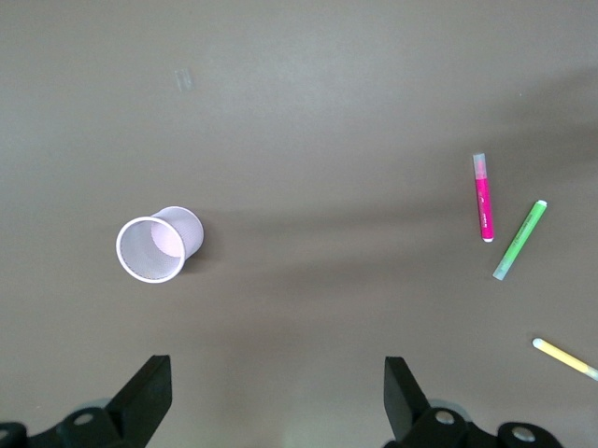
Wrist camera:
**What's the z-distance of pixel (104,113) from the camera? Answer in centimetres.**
About 51.8 cm.

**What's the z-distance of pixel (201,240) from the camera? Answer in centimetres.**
About 55.5 cm.

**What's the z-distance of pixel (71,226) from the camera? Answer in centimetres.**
About 56.3 cm.

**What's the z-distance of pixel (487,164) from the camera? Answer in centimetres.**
About 51.7 cm.

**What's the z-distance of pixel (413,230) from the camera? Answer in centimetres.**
About 54.5 cm.

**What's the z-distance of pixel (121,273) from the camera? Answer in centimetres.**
About 58.1 cm.

